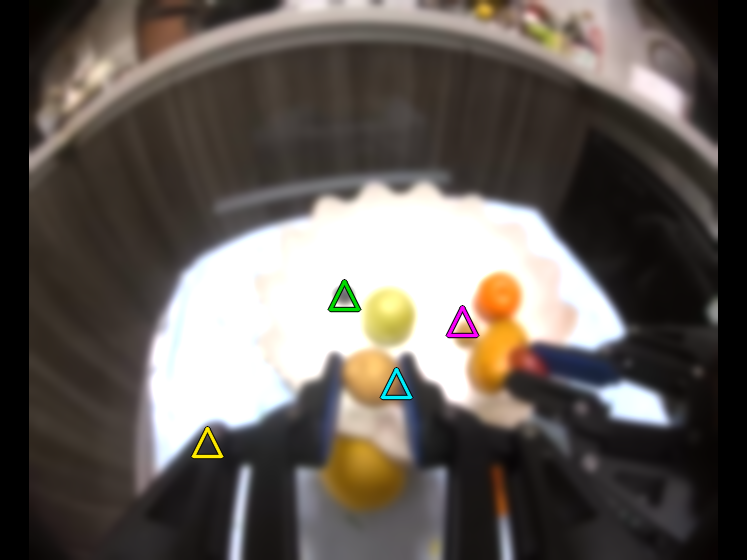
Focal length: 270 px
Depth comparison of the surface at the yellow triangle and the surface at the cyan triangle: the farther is the surface at the cyan triangle.
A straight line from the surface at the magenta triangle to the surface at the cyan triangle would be 14.6 centimeters long.
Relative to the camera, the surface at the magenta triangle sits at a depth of 23.2 centimeters.
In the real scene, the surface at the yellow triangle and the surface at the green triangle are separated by 20.5 centimeters, point to point.
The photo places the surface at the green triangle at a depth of 25.7 centimeters.
